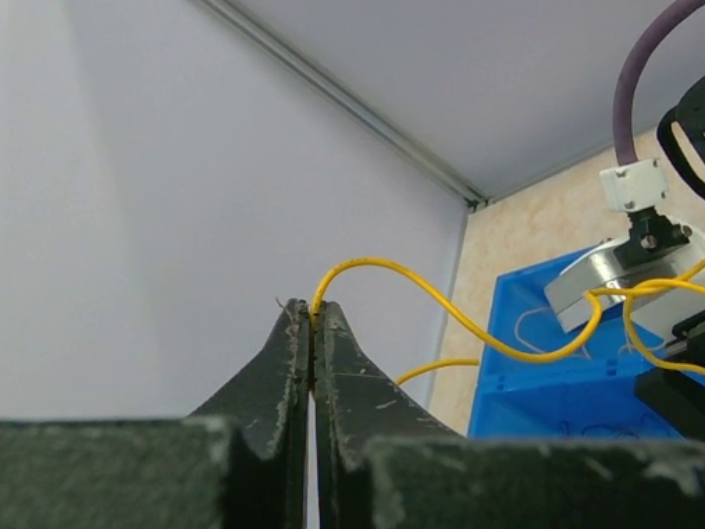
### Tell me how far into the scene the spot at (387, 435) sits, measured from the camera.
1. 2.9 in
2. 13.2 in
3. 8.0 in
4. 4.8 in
1

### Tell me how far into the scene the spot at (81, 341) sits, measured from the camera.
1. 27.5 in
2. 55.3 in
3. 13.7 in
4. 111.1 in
1

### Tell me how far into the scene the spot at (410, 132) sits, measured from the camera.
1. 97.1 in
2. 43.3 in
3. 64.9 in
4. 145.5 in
2

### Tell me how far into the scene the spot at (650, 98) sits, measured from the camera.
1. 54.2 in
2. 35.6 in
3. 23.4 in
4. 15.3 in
2

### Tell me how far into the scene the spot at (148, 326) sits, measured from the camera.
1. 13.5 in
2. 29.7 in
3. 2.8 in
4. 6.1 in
2

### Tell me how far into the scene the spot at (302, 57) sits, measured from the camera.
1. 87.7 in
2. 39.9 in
2

